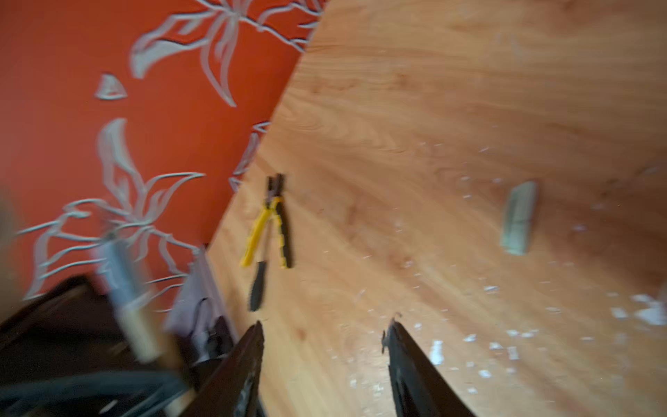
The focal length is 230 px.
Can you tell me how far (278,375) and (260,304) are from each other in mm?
102

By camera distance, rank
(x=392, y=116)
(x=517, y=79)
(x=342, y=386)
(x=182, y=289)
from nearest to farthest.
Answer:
(x=517, y=79) < (x=342, y=386) < (x=392, y=116) < (x=182, y=289)

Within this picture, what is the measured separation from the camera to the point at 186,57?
1.437 ft

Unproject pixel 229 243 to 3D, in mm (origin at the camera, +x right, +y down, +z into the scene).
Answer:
(-212, 85, 514)

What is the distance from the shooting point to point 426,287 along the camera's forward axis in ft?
0.776

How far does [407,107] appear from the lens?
304 mm

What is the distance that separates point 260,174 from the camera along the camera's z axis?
503 millimetres

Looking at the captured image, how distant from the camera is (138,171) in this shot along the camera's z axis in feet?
1.520

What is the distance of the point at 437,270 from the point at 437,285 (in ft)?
0.043

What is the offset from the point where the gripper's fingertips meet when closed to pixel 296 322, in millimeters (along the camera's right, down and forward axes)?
(-41, 111, 240)

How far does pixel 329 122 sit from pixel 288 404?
391 mm

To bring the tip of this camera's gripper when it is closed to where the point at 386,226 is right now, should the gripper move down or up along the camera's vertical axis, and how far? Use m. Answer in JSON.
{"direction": "up", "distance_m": 0.022}

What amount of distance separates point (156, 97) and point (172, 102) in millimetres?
26

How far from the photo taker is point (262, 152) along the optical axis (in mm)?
520

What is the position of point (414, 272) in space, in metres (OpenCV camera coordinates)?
(0.094, 0.070, 0.247)

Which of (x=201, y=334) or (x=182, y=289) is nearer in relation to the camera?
(x=201, y=334)

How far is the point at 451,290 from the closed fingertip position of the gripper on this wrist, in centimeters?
17.7

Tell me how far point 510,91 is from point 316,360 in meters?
0.357

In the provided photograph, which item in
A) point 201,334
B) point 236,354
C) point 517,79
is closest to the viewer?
point 236,354

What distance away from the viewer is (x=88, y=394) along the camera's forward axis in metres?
0.114

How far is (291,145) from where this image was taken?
17.85 inches

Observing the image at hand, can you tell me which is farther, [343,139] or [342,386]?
[343,139]

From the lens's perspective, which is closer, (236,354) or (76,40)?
(236,354)

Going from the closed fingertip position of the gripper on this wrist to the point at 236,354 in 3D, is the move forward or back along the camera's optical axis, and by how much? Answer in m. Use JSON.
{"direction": "back", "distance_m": 0.019}

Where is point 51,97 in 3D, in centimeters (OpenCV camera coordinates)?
(-42.5, -15.1, 36.0)

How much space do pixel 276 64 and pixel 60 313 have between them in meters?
0.541

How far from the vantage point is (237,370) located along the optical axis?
0.227ft
